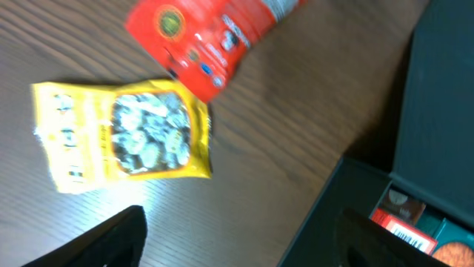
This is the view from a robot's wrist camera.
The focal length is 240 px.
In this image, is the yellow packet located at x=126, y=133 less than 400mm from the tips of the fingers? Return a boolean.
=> True
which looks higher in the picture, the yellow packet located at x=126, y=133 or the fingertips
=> The yellow packet located at x=126, y=133
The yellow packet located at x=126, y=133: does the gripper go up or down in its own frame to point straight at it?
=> Down
